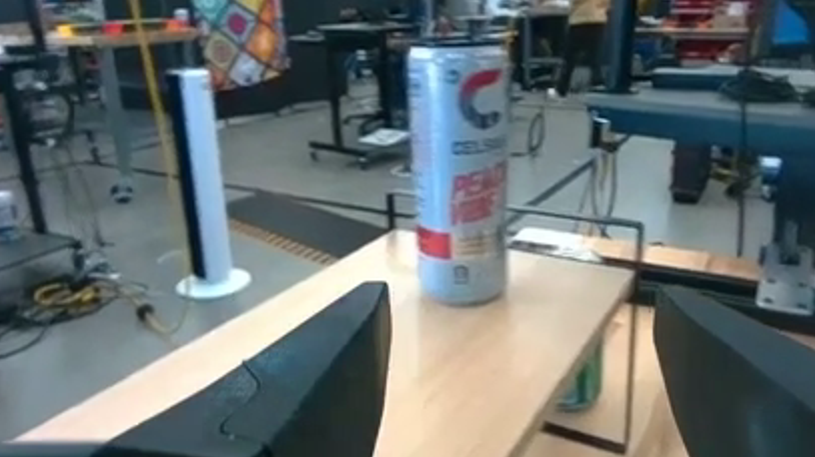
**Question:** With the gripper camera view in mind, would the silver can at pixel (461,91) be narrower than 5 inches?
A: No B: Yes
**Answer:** B: Yes

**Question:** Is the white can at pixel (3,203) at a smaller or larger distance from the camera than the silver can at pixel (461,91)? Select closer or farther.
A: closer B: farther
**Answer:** B: farther

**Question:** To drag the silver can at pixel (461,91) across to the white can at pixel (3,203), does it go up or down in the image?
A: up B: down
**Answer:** B: down

